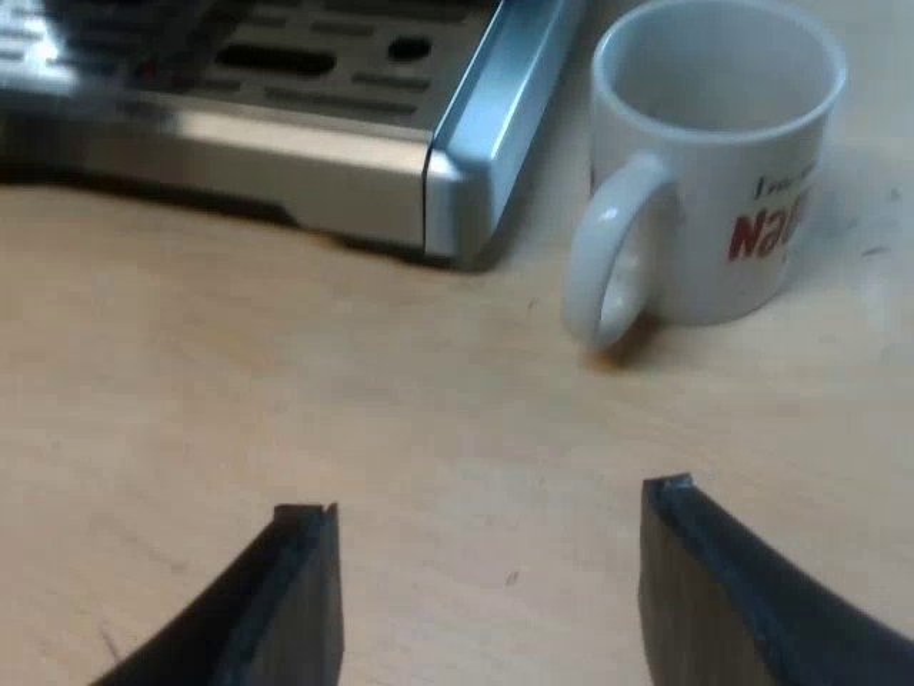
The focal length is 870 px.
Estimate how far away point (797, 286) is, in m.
0.355
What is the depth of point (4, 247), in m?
0.401
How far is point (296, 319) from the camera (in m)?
0.363
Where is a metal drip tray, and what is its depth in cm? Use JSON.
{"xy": [471, 157], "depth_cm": 33.8}
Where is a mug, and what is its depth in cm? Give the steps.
Position in the image: (714, 186)
Opposite edges: (590, 165), (807, 190)
Span in the image = sqrt((807 - 590)^2 + (190 - 165)^2) = 218 px
Physical span: about 7.4 cm
Distance from the camera = focal length * physical span / span in the image = 870 * 7.4 / 218 = 29.5 cm
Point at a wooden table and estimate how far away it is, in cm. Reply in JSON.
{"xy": [286, 372], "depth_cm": 34.7}
